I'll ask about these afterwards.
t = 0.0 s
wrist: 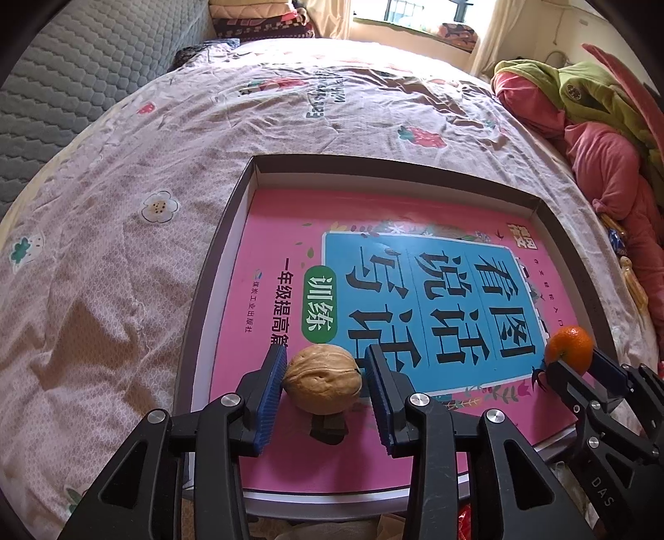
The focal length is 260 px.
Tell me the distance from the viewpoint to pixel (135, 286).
0.141 metres

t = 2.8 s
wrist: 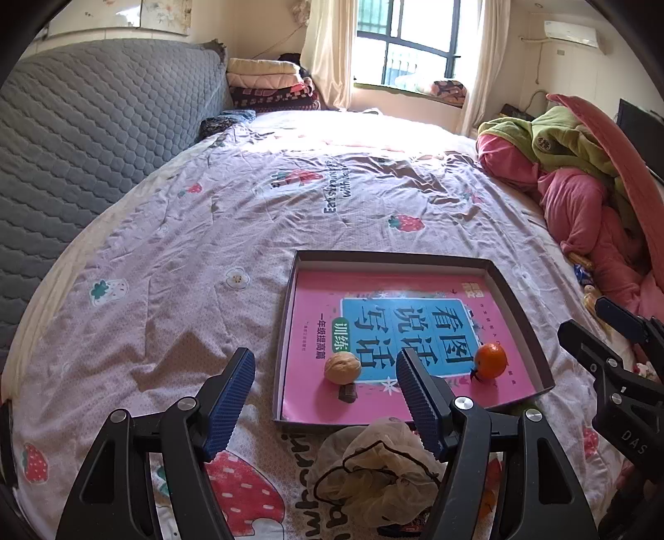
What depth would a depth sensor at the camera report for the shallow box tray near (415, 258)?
0.350 metres

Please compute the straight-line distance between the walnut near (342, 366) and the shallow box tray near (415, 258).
0.202 metres

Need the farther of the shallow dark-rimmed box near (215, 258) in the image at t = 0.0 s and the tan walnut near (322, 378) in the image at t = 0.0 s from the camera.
The shallow dark-rimmed box

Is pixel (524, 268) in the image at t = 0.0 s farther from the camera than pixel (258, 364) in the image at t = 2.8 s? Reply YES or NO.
NO

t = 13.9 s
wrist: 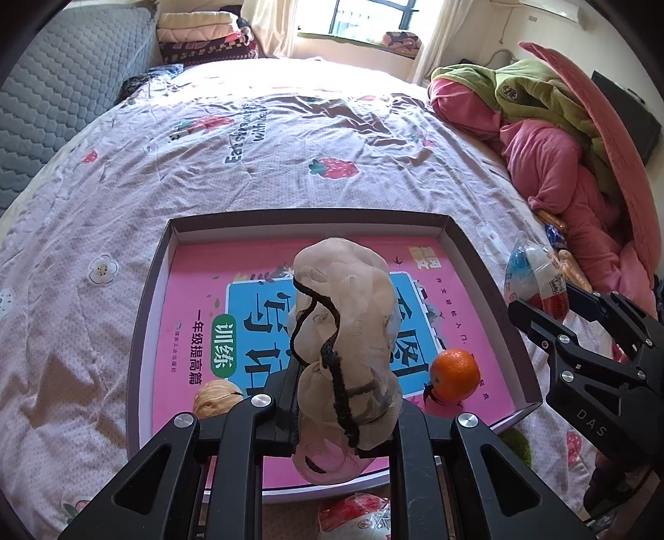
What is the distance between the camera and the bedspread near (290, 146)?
0.354 metres

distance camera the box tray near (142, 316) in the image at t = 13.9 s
0.151 metres

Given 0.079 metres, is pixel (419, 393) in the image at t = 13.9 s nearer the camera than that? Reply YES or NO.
NO

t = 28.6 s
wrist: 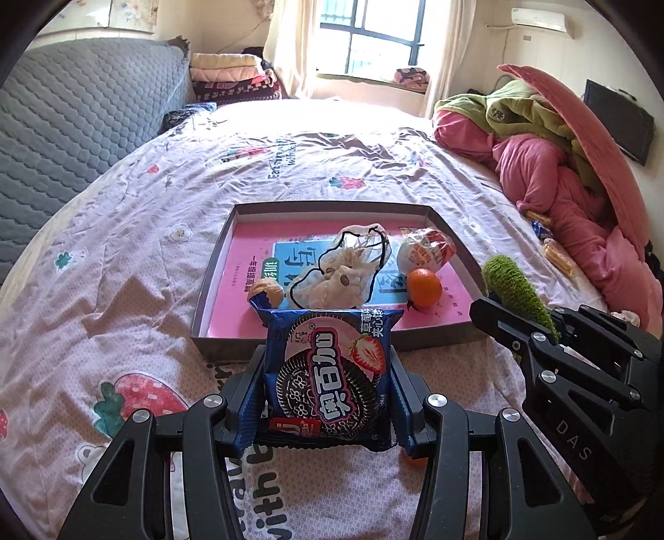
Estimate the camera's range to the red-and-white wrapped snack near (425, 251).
0.261 metres

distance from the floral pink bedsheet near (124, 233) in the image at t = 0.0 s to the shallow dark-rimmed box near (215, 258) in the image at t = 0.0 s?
0.100 metres

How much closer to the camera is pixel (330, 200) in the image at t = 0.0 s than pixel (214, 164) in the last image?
0.283 metres

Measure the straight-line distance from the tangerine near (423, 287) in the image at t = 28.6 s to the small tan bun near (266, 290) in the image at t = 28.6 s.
0.150 metres

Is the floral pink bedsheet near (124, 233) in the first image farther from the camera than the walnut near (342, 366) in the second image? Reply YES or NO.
NO

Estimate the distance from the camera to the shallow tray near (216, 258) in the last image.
0.266 metres

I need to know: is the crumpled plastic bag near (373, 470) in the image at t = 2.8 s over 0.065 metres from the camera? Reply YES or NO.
YES

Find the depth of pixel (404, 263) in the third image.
0.248 metres

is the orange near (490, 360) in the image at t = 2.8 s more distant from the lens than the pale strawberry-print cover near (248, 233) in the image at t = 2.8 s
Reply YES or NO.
NO

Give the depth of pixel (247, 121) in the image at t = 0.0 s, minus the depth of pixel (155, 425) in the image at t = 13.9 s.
0.127 metres

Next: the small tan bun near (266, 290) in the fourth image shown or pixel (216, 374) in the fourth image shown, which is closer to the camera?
Pixel (216, 374) in the fourth image shown

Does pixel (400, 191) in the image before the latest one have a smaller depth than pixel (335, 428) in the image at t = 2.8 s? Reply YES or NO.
NO

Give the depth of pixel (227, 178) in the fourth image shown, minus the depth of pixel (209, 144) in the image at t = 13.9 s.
0.114 metres

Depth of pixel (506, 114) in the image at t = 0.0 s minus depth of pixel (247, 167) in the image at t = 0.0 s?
0.254 metres

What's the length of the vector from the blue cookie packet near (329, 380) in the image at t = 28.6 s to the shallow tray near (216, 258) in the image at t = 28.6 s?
0.225 metres

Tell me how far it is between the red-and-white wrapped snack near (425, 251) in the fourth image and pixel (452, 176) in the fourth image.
0.450 metres

